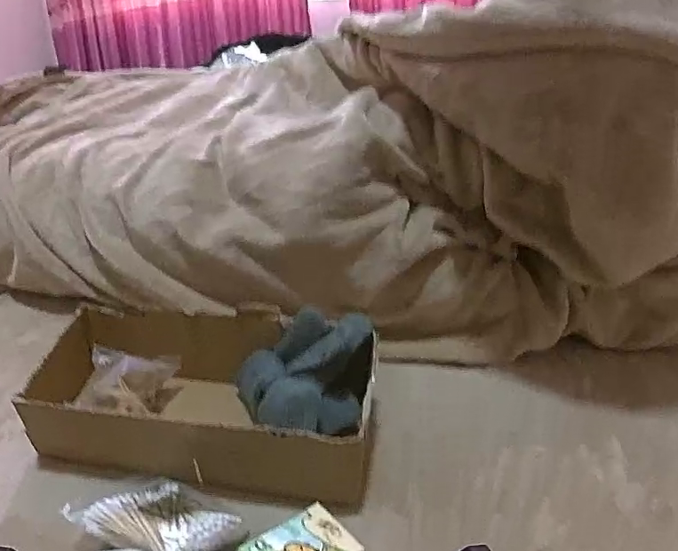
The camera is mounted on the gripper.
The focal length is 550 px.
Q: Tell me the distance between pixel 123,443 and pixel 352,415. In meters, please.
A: 0.166 m.
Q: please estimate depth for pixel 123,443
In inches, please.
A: 13.4 in.
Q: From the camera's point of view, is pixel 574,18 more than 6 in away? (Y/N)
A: Y.
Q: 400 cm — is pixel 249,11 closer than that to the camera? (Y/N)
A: Y.
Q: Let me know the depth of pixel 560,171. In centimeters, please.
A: 40.6 cm.
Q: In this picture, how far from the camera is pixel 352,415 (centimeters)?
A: 39.1 cm.
